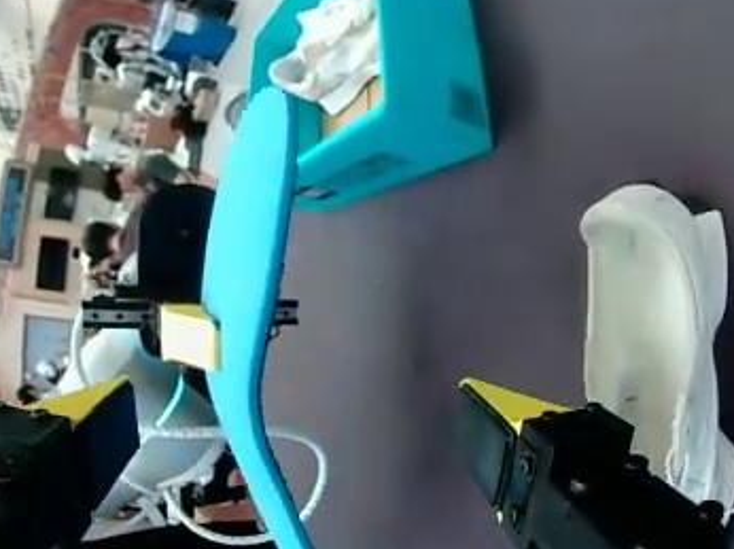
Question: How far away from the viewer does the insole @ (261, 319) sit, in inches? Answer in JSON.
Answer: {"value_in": 5.8}

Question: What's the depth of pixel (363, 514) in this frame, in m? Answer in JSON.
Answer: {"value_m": 0.561}

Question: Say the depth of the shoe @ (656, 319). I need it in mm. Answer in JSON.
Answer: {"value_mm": 227}

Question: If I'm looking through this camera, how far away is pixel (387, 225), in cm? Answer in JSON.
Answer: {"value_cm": 57.9}

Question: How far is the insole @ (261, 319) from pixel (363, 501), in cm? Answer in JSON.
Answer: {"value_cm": 51.3}

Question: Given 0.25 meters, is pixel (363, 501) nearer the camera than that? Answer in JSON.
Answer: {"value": false}

